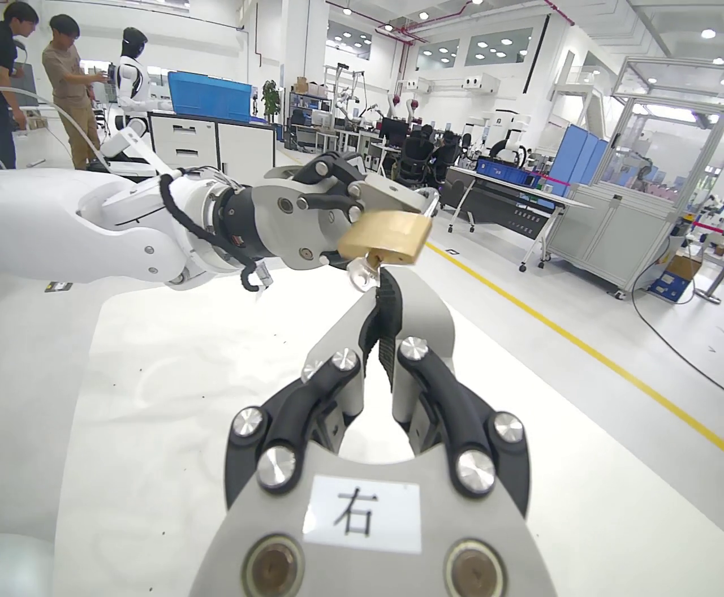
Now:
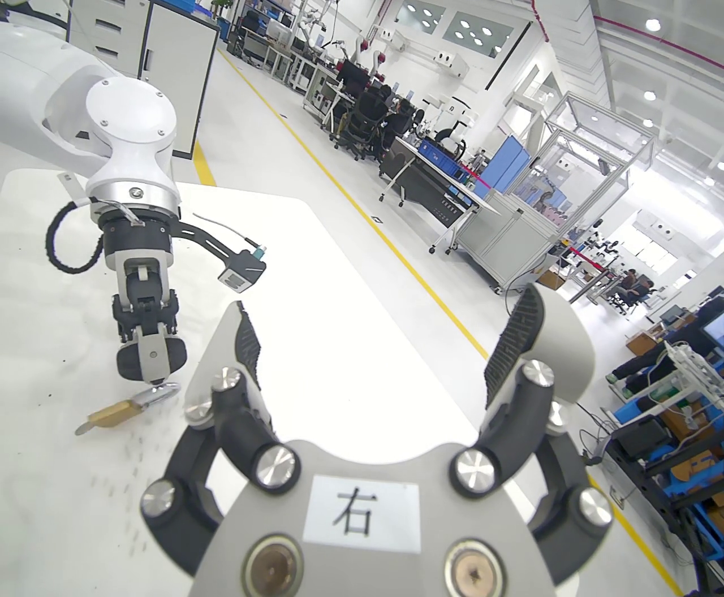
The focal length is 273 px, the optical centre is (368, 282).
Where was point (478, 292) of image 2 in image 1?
[595, 303]
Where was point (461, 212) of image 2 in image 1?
[546, 218]
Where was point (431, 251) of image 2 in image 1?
[522, 269]
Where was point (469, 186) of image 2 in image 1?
[545, 189]
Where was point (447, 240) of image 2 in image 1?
[536, 253]
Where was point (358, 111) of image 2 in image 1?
[406, 156]
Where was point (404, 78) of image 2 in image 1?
[438, 115]
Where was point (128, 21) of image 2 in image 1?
[201, 144]
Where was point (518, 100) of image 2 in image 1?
[562, 90]
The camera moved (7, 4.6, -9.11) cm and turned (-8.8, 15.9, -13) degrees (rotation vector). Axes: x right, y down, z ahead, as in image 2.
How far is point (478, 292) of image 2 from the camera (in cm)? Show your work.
In image 1: (595, 303)
Lens distortion: small
Without the rotation = (595, 303) rotated by (8.8, -15.9, 13) degrees = (483, 296)
Disparity in x = 483 - 478 = 5 px, too small to triangulate
Depth by eye: about 292.5 cm
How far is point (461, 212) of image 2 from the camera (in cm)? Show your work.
In image 1: (546, 218)
Lens distortion: small
Without the rotation = (546, 218) rotated by (8.8, -15.9, 13) degrees = (470, 214)
Disparity in x = 470 - 461 = 9 px, too small to triangulate
Depth by eye: about 314.0 cm
